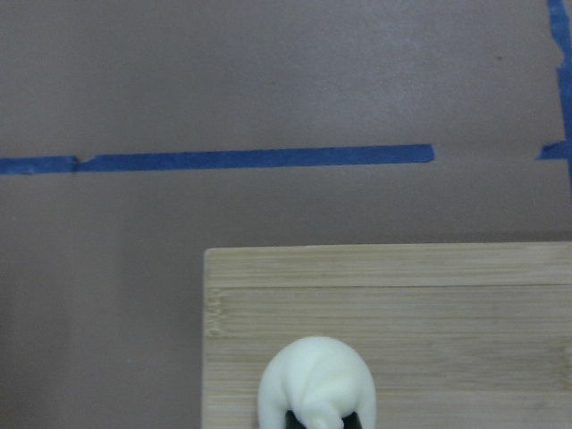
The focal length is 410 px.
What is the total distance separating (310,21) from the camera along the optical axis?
0.236 meters

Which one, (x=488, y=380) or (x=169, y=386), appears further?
(x=169, y=386)

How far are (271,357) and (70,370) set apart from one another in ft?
0.357

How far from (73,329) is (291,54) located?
19.0 cm

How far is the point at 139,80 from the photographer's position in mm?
238

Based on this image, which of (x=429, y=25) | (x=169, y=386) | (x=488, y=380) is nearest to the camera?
(x=488, y=380)

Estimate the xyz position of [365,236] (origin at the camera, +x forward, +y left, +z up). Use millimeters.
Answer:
(214, -40, -12)

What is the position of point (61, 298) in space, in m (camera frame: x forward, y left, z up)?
(0.220, 0.121, -0.046)

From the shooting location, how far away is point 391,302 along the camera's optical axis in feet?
0.629

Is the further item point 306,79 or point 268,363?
point 306,79

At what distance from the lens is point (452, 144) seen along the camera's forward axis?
0.719 feet

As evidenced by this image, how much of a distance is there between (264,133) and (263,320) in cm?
10.0

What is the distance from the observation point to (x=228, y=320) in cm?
19.6

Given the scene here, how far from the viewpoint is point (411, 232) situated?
213 millimetres

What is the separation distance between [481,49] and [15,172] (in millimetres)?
269

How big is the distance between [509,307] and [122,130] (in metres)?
0.218

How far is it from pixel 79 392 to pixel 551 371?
227 millimetres

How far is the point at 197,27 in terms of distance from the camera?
0.240 metres

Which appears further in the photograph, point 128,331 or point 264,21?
point 264,21

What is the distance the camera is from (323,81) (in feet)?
0.754

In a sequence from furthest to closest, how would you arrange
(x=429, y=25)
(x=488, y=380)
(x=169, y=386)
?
1. (x=429, y=25)
2. (x=169, y=386)
3. (x=488, y=380)

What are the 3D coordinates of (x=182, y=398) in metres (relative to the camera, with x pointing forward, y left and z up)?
(0.207, 0.052, -0.093)

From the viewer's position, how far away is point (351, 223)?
0.216 meters
